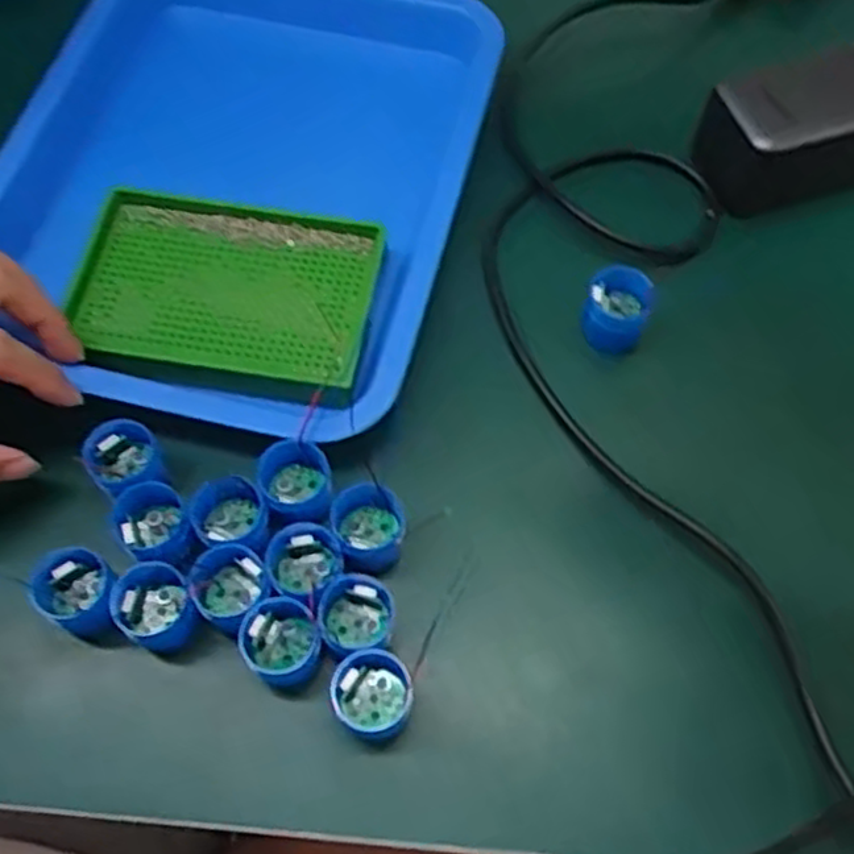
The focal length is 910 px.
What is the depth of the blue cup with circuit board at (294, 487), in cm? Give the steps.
Edge pixels: (292, 439), (292, 523)
True size ≈ 3.5 cm
Size in pixels = 523 - 439 = 84 px
Depth = focal length * true size / size in pixels = 910 * 3.5 / 84 = 37.9 cm
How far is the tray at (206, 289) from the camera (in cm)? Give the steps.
Edge pixels: (79, 267), (369, 312)
True size ≈ 13.5 cm
Size in pixels = sqrt((369 - 79)^2 + (312 - 267)^2) = 293 px
Depth = focal length * true size / size in pixels = 910 * 13.5 / 293 = 41.9 cm
